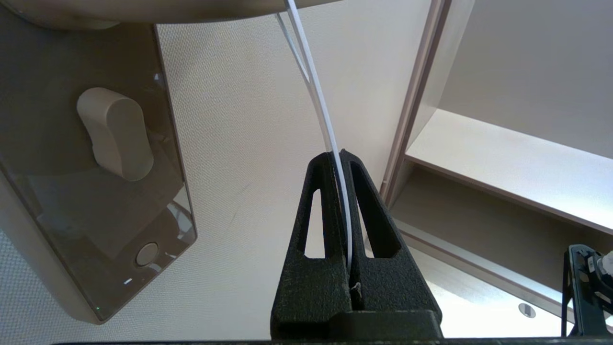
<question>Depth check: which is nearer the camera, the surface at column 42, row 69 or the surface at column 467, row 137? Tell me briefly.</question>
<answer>The surface at column 42, row 69 is in front.</answer>
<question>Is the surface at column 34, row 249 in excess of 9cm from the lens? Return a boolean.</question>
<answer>true</answer>
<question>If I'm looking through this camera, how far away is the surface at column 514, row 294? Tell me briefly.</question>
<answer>Somewhere near 102.2cm.</answer>
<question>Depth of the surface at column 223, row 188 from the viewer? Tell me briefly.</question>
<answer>Maybe 27.6cm.</answer>
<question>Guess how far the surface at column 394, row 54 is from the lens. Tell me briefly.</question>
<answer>About 63.9cm from the camera.</answer>
